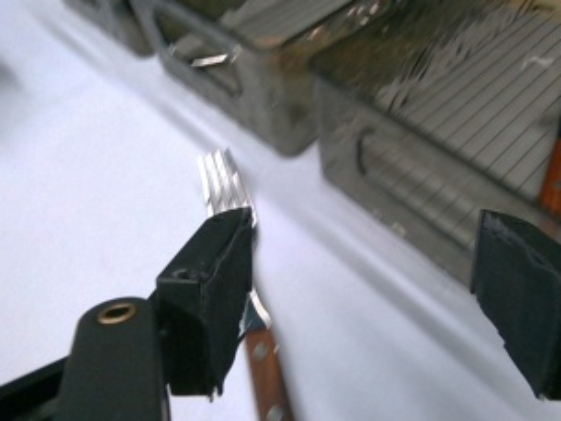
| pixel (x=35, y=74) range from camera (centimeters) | 35 |
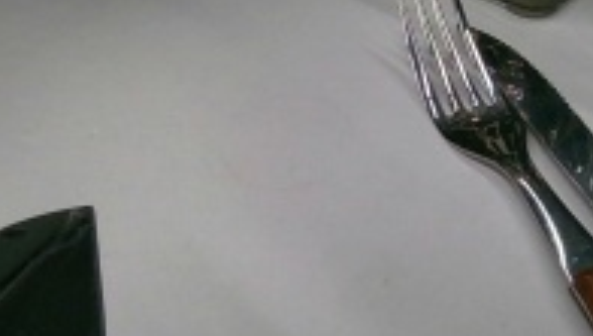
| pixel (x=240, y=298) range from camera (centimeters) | 16 |
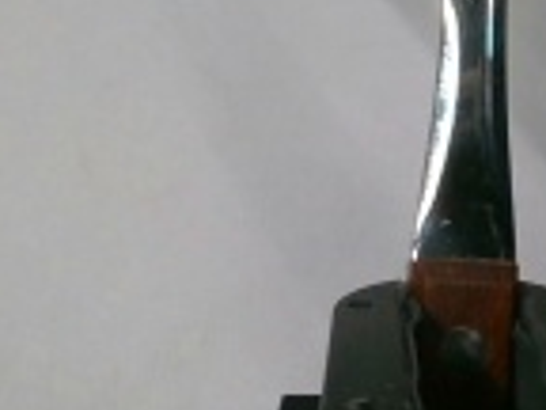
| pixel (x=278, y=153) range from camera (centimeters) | 20 |
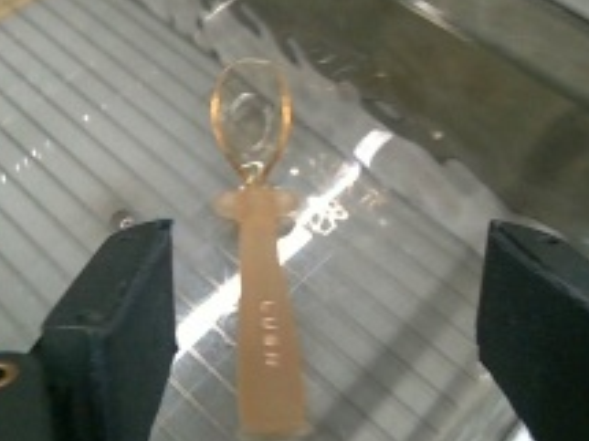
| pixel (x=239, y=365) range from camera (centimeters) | 17 |
